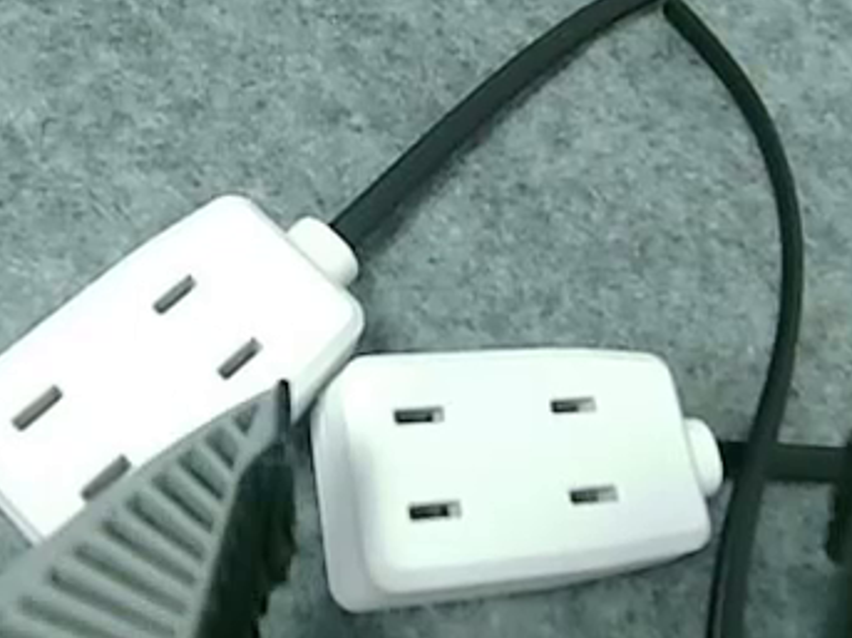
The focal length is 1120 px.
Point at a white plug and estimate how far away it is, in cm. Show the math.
Pixel: (478, 472)
Edge pixels: (505, 350), (532, 590)
Span in pixels = sqrt((532 - 505)^2 + (590 - 350)^2) = 242 px
True span: about 3.0 cm
Depth = focal length * true span / span in pixels = 1120 * 3.0 / 242 = 13.9 cm
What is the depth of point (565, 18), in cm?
19.6
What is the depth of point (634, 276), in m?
0.183
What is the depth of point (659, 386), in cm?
15.6
